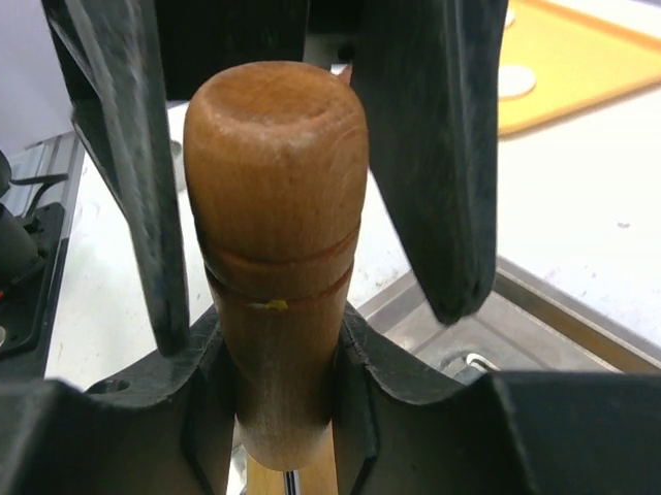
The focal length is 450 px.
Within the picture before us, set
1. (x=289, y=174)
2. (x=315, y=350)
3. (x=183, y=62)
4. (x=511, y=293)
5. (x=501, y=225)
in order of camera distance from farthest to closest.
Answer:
(x=501, y=225)
(x=511, y=293)
(x=183, y=62)
(x=315, y=350)
(x=289, y=174)

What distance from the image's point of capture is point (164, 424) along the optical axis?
5.7 centimetres

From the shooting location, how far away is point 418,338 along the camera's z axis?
0.284 m

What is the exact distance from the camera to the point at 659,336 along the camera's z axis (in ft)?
0.851

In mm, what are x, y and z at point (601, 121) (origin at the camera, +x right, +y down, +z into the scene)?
(236, -111, 408)

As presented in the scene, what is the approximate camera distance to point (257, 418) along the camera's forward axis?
11.0cm

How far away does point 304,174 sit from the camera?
0.058 meters

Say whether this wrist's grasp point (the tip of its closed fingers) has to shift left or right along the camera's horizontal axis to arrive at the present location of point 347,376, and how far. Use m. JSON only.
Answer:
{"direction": "right", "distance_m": 0.019}

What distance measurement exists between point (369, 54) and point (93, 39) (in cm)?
5.7

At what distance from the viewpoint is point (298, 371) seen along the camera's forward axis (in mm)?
93

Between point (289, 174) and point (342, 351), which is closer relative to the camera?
point (289, 174)

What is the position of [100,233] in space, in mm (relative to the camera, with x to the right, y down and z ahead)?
(-227, -14, 425)

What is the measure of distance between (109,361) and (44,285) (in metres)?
0.122

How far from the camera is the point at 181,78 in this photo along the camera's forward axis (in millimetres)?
116

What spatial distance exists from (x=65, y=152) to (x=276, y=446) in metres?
0.588

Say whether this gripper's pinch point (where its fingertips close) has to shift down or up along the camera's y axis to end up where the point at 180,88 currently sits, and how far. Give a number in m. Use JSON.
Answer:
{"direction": "up", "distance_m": 0.061}

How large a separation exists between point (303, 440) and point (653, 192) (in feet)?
1.101

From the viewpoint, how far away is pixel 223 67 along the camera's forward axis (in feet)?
0.384

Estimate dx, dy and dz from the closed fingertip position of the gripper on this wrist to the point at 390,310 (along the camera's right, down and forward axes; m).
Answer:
(0.055, 0.024, 0.153)

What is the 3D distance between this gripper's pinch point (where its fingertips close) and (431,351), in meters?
0.155

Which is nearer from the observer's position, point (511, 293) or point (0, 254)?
point (511, 293)

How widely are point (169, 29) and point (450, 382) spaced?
10.1 cm

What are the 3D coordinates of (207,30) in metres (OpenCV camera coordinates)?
(-0.031, -0.054, 0.109)

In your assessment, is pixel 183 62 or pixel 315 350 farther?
pixel 183 62

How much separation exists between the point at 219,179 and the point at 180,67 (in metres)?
0.070

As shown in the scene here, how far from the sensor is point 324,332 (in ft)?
0.287

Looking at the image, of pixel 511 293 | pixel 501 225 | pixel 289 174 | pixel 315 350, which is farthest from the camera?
pixel 501 225
